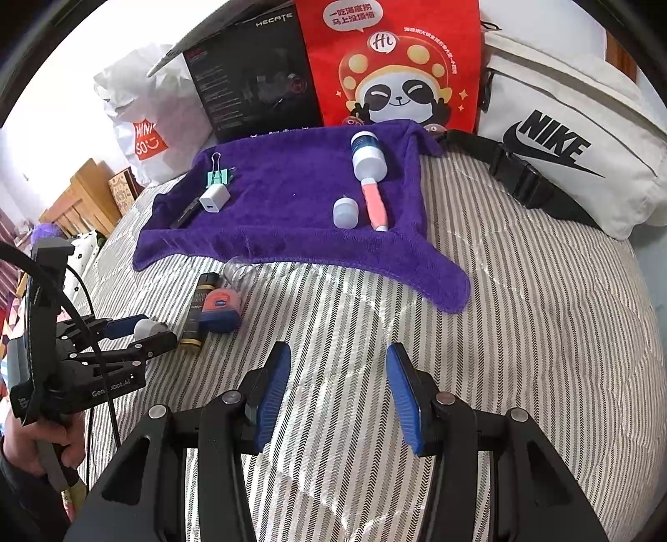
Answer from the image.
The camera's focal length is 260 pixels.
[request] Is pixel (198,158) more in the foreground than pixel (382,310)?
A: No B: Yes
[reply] A
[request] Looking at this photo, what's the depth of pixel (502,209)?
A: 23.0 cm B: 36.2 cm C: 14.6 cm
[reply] A
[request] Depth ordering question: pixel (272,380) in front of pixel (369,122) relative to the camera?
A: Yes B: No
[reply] A
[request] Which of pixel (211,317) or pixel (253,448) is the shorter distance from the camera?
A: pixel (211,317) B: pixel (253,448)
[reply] B
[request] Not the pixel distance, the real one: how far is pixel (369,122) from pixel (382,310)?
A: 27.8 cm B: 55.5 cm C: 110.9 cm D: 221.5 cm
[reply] A
